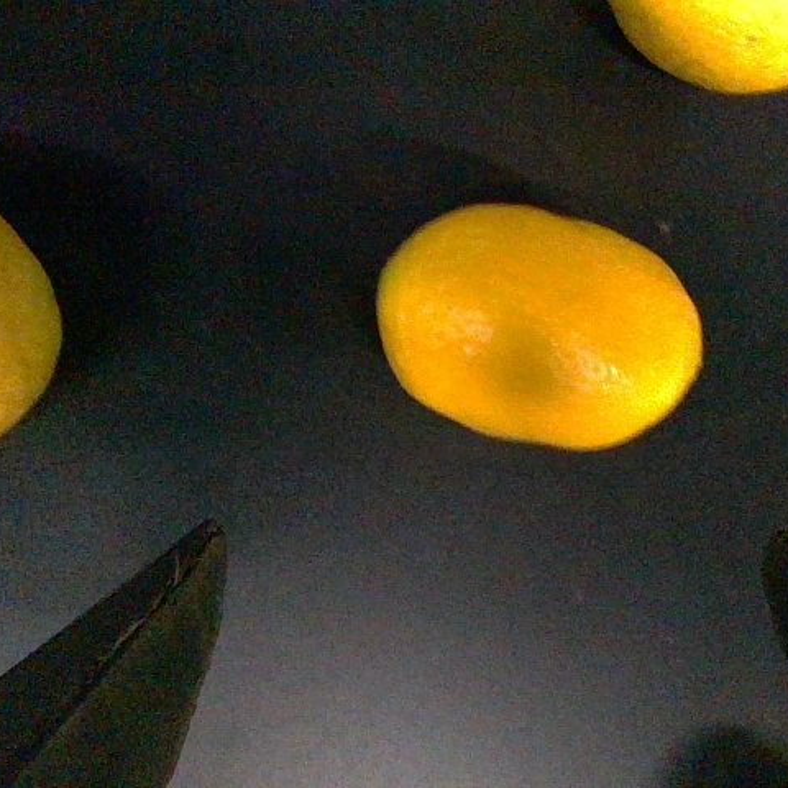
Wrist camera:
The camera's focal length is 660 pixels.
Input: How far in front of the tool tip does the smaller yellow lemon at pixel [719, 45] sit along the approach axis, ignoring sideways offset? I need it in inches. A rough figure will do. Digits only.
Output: 5
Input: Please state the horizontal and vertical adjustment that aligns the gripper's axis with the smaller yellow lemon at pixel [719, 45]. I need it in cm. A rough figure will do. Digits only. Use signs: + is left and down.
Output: -6, -7
